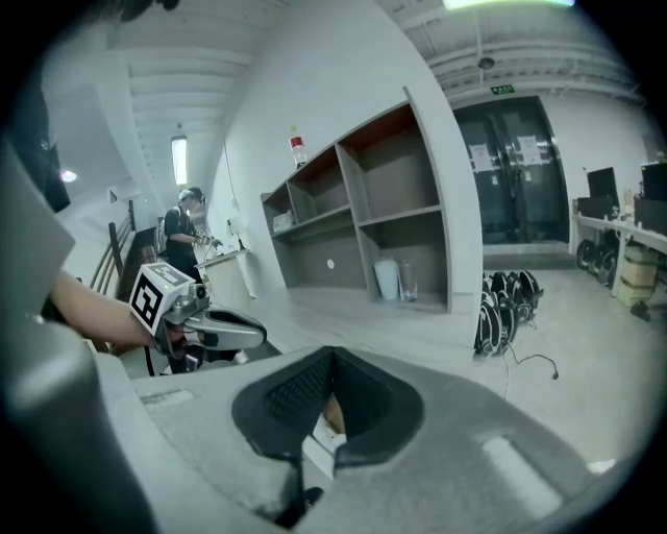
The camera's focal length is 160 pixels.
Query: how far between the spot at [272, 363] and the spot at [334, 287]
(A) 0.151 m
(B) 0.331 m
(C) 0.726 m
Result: (C)
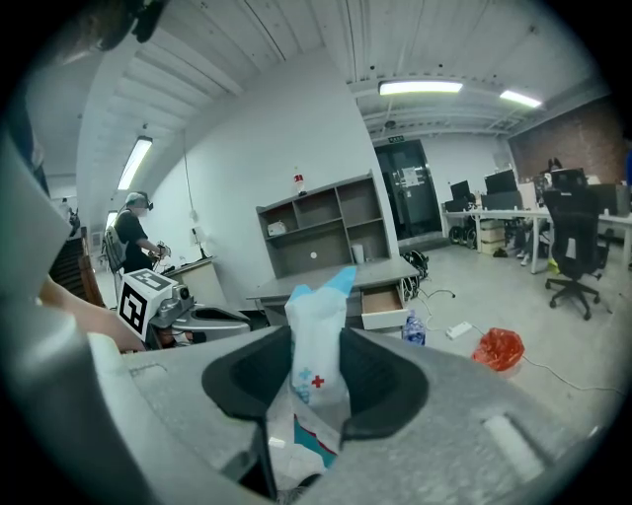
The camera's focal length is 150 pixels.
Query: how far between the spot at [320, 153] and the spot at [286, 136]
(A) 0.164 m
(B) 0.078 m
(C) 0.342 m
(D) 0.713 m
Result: (C)
